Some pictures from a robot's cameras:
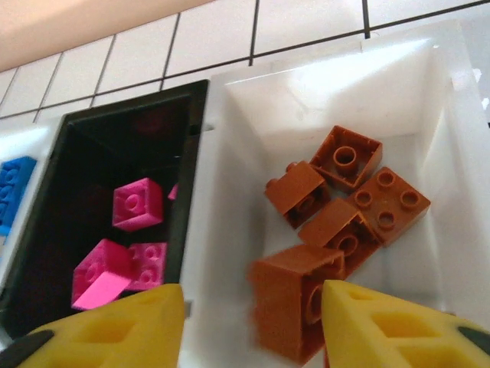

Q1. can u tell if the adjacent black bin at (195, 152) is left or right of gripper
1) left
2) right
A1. 1

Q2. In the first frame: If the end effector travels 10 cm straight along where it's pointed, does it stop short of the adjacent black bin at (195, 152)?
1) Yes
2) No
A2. 2

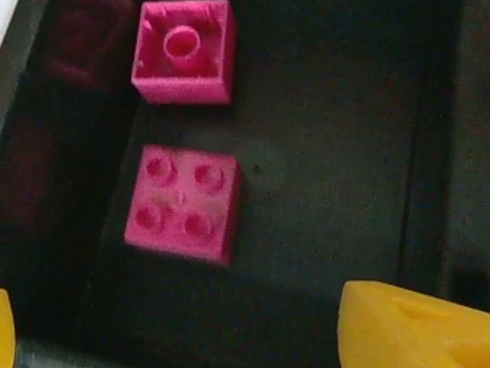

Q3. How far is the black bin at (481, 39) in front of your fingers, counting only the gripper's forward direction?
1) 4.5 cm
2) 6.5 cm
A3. 1

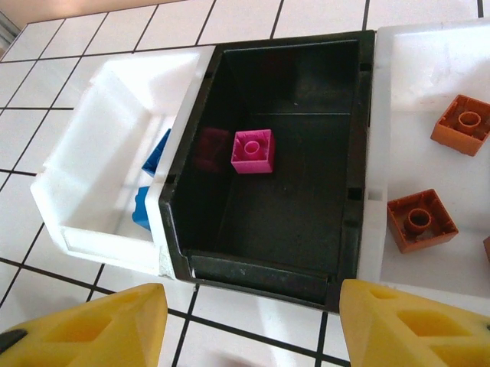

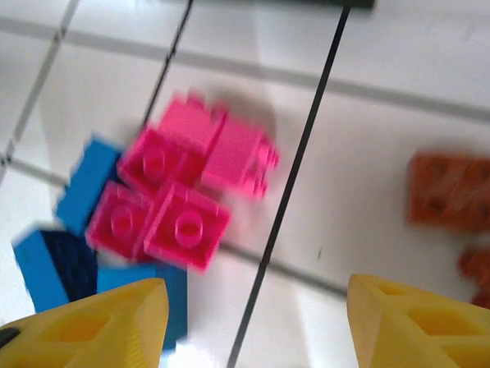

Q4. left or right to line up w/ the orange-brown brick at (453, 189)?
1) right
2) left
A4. 1

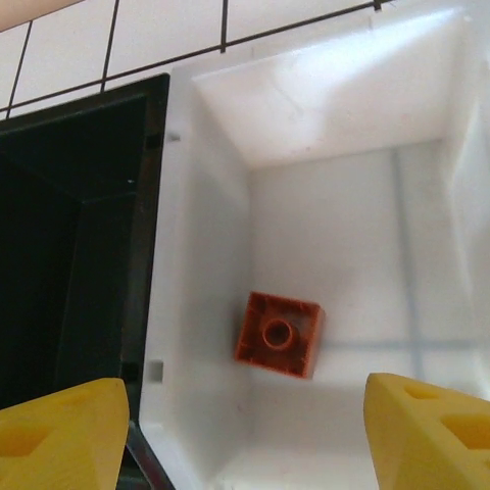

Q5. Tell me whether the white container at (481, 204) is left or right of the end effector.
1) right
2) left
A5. 1

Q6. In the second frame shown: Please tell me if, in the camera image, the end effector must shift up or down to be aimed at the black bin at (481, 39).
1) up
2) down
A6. 1

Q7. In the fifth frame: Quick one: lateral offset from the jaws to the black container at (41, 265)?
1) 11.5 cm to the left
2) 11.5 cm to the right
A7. 1

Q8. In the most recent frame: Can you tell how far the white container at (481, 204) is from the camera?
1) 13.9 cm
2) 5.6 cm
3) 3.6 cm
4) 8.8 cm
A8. 1

